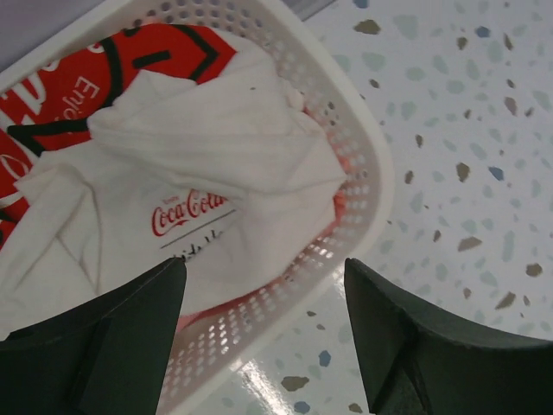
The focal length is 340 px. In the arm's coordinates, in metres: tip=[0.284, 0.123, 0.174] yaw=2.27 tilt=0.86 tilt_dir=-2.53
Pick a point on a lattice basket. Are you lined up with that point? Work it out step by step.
Lattice basket: at (212, 347)
Going straight down, the gripper lands at: (255, 245)
Error right in the image ≈ -0.033 m
Error up in the image ≈ -0.081 m
Image right, in the arm's axes = (cos(yaw), sin(yaw)) = (cos(2.27), sin(2.27)) = (-0.644, 0.765)
Image up, in the arm's axes = (-sin(yaw), cos(yaw)) = (-0.765, -0.644)
Move = error right × image right + error up × image up = -0.033 × (-0.644, 0.765) + (-0.081) × (-0.765, -0.644) = (0.083, 0.027) m
Target = tip + move = (0.284, 0.123) + (0.083, 0.027) = (0.367, 0.150) m
Distance to move = √(0.083² + 0.027²) = 0.087 m
Lined up (within 0.02 m)? 0.087 ≥ 0.02, so no
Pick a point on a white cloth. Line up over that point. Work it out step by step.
White cloth: at (227, 137)
Going straight down, the gripper lands at: (255, 245)
Error right in the image ≈ -0.020 m
Error up in the image ≈ 0.071 m
Image right, in the arm's axes = (cos(yaw), sin(yaw)) = (cos(2.27), sin(2.27)) = (-0.644, 0.765)
Image up, in the arm's axes = (-sin(yaw), cos(yaw)) = (-0.765, -0.644)
Move = error right × image right + error up × image up = -0.020 × (-0.644, 0.765) + 0.071 × (-0.765, -0.644) = (-0.041, -0.061) m
Target = tip + move = (0.284, 0.123) + (-0.041, -0.061) = (0.243, 0.062) m
Distance to move = √((-0.041)² + (-0.061)²) = 0.073 m
Lined up to begin with (within 0.02 m)? 0.073 ≥ 0.02, so no
